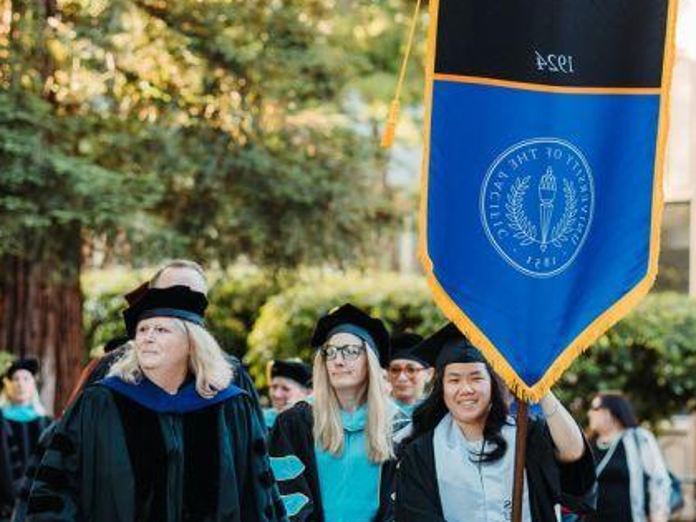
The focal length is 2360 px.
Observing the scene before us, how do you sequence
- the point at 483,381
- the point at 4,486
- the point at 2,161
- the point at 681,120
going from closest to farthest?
the point at 483,381
the point at 4,486
the point at 2,161
the point at 681,120

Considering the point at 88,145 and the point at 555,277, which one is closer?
the point at 555,277

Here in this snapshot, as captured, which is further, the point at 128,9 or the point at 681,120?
the point at 681,120

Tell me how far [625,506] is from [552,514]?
6.62 meters

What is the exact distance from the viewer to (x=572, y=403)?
2183cm

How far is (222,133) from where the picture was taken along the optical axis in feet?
67.0

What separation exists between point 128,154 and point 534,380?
12567 mm

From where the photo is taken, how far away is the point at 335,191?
67.0 feet

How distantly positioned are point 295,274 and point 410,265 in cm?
1675

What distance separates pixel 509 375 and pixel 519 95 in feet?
3.29

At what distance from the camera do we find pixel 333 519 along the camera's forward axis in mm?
9280

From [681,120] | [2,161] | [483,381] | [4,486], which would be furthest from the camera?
[681,120]

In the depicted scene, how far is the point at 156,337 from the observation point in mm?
7965

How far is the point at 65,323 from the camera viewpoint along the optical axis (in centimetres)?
2059

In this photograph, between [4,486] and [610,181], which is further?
[4,486]

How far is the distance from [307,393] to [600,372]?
9.94 m

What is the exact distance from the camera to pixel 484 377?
8129 mm

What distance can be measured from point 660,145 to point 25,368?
25.1 ft

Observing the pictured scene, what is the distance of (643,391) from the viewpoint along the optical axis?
21.9 m

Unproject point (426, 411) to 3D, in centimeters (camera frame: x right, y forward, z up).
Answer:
(27, 824, -53)

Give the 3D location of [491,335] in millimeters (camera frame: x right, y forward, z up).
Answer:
(491, 8066, -255)

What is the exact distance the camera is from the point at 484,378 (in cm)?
812

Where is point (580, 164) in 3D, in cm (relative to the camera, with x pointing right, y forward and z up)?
(82, 827, 34)
